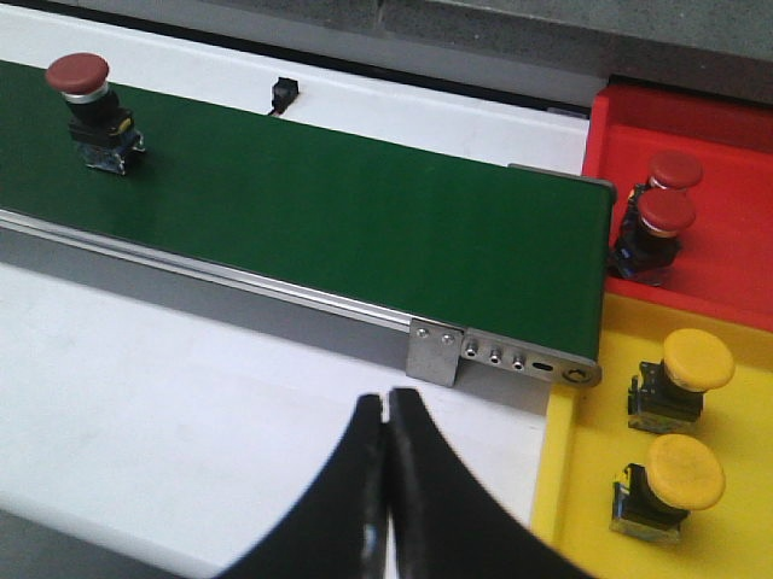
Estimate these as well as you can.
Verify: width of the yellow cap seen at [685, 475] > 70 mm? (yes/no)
No

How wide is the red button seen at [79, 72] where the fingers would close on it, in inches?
1.5 in

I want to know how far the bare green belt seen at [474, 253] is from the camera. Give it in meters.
0.387 m

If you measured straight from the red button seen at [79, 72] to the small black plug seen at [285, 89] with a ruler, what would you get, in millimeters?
245 mm

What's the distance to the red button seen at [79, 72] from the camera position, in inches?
15.1 in

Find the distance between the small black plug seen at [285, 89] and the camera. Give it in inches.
23.7 in

